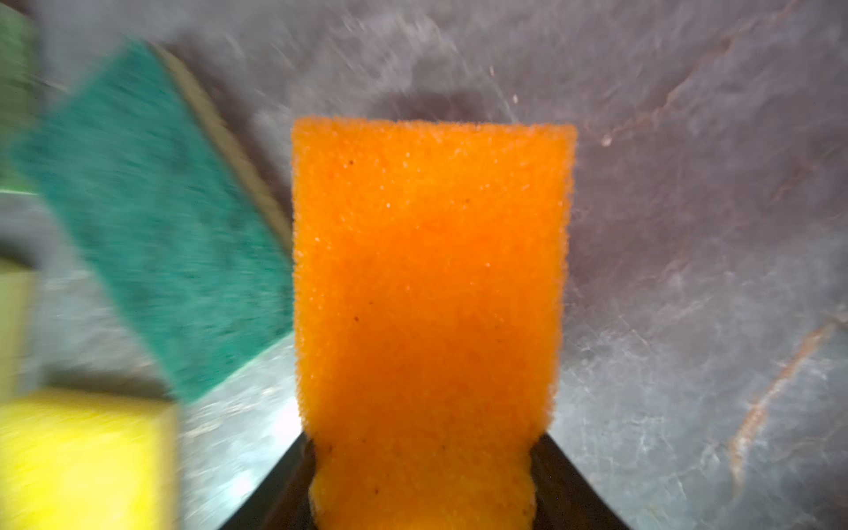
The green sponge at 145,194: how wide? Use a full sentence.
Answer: Width-wise, the green sponge at 145,194 comes in at 6.6 centimeters.
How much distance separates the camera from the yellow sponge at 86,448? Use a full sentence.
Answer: The camera sees the yellow sponge at 86,448 at a depth of 12.3 centimeters.
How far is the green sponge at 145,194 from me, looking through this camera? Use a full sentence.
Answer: The camera sees the green sponge at 145,194 at a depth of 11.2 centimeters.
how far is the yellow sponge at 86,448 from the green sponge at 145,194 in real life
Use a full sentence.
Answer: The estimated distance from the yellow sponge at 86,448 to the green sponge at 145,194 is 10.3 centimeters.
